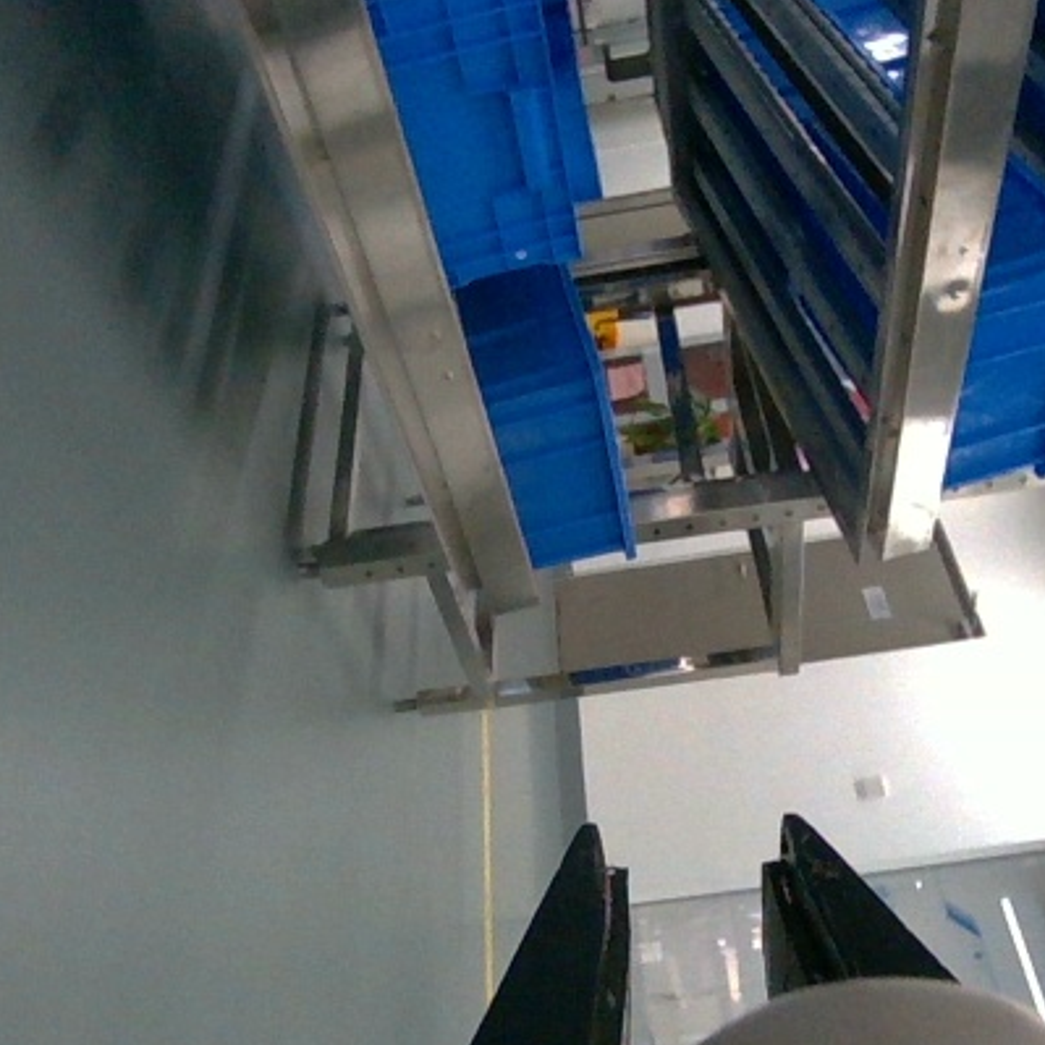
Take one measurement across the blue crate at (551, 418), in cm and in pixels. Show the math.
Actual span ≈ 14.2 cm
Endpoints: (495, 434), (609, 402)
Apparent span = √((609 - 495)² + (434 - 402)²) = 118 px
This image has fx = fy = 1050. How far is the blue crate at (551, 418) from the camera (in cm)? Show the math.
Depth = focal length × actual span / apparent span = 1050 × 14.2 / 118 = 126.4 cm
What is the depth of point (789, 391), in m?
1.649
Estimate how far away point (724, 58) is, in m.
1.606
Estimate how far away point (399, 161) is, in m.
0.930
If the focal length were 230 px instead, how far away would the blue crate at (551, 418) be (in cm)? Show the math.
Depth = focal length × actual span / apparent span = 230 × 14.2 / 118 = 27.7 cm
